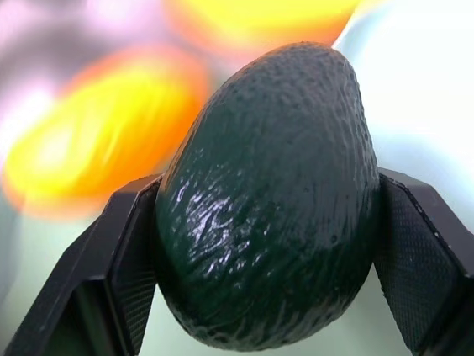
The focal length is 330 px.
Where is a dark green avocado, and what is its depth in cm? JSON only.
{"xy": [268, 206], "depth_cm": 6.3}
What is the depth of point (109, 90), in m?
0.170
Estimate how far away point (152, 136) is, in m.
0.166
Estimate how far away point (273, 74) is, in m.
0.084
